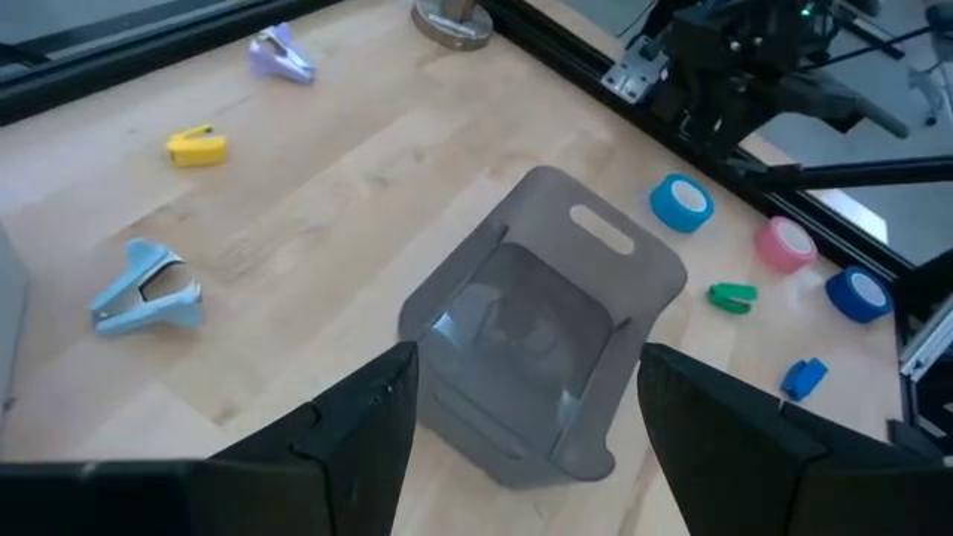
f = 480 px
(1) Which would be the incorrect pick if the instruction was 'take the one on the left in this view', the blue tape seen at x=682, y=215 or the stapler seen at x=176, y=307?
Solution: The blue tape
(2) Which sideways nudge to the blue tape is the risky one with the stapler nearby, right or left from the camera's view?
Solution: Left
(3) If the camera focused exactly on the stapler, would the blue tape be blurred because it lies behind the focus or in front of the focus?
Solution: Behind the focus
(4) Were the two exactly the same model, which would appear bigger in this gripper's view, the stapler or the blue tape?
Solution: The stapler
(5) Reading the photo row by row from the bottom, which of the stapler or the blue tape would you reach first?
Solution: The stapler
